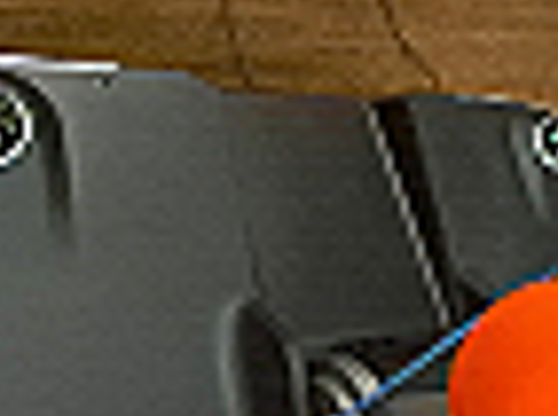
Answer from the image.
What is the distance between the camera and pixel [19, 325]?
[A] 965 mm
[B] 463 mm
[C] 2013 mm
[B] 463 mm
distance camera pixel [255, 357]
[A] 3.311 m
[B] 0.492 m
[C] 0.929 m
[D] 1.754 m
[B] 0.492 m
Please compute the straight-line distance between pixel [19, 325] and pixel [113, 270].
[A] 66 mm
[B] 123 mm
[A] 66 mm
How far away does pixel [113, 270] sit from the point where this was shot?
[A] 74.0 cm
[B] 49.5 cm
[B] 49.5 cm
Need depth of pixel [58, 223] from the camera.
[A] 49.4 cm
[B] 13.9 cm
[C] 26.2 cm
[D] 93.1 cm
[A] 49.4 cm
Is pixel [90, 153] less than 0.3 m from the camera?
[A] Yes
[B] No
[B] No
